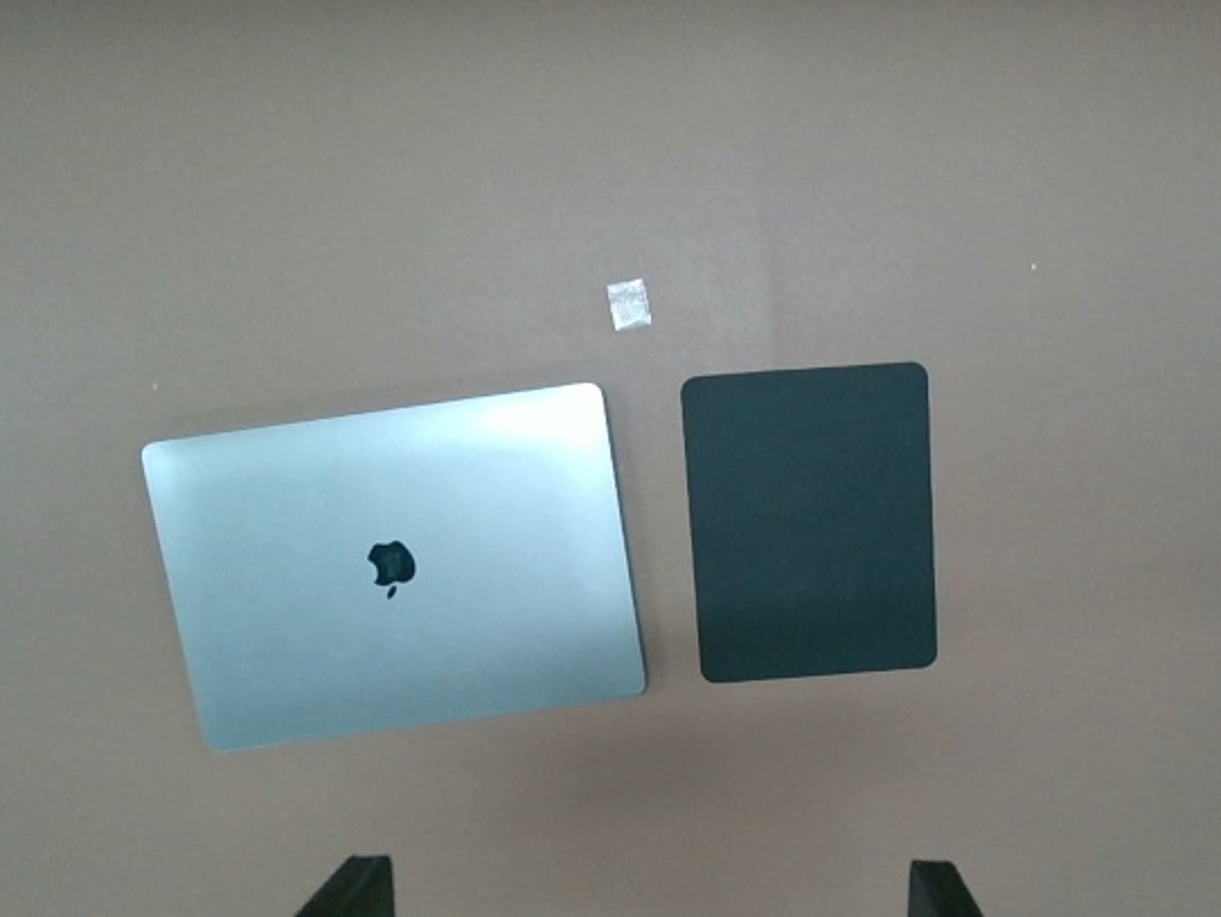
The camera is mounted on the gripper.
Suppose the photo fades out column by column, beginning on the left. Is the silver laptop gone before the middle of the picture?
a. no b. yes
b.
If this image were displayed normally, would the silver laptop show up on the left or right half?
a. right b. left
b.
